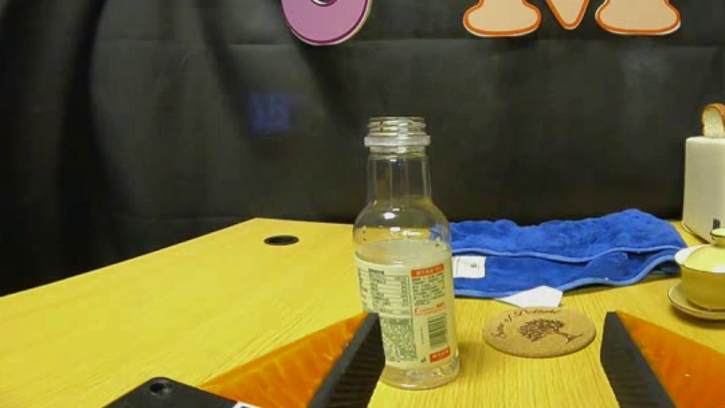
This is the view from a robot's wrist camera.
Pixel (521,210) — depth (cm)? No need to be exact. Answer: Relative to the camera, pixel (521,210) sits at a depth of 66 cm.
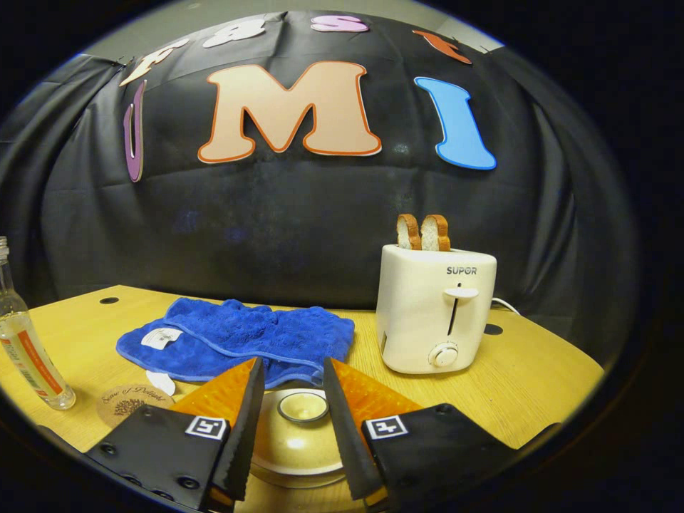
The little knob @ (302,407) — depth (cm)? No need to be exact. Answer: Relative to the camera, the little knob @ (302,407) sits at a depth of 10 cm.
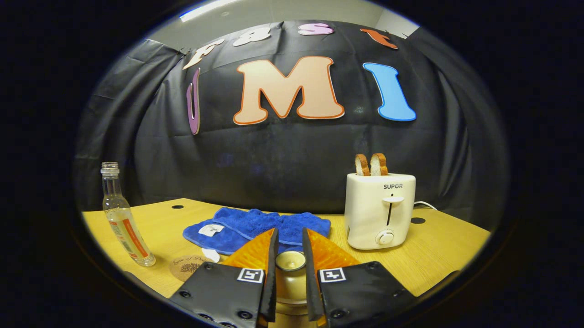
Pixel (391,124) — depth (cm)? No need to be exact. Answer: Relative to the camera, pixel (391,124) sits at a depth of 39 cm.
